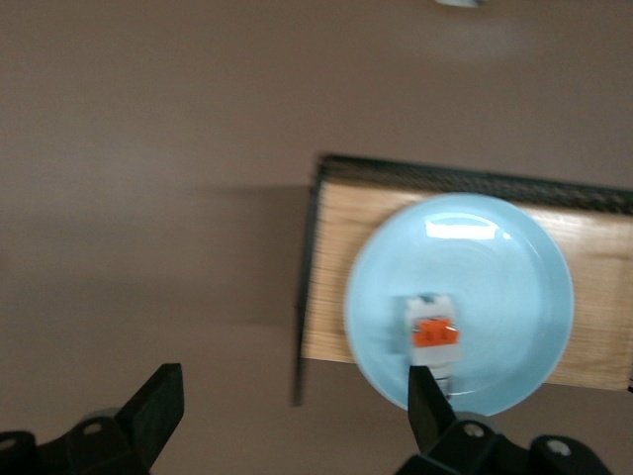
Measure the straight-line distance from the spot at pixel (470, 25) to the plate seen at (495, 287). Round it. Write numbers in words. -> thirty-three centimetres
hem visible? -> no
Determine the additional camera distance of the spot at pixel (414, 85) over the spot at pixel (470, 448). Round it. Write numbers in words. -> thirty-seven centimetres
